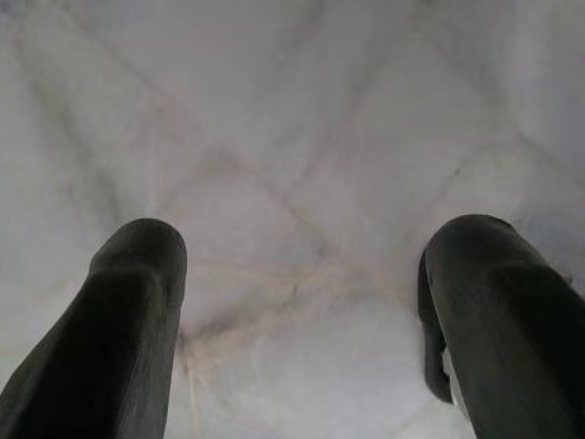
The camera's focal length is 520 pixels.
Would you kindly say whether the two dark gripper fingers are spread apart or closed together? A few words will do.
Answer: Spread apart
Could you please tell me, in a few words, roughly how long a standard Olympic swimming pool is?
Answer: 50 metres
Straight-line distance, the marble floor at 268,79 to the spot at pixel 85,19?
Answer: 236 millimeters
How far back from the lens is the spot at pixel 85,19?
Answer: 607 millimeters
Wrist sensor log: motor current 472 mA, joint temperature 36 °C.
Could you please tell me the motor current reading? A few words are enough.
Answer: 472 mA
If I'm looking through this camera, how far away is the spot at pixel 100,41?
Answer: 608 millimeters
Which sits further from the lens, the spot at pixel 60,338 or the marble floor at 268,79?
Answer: the marble floor at 268,79
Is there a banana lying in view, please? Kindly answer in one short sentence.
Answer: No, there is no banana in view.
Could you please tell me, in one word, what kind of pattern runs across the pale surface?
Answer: Veined
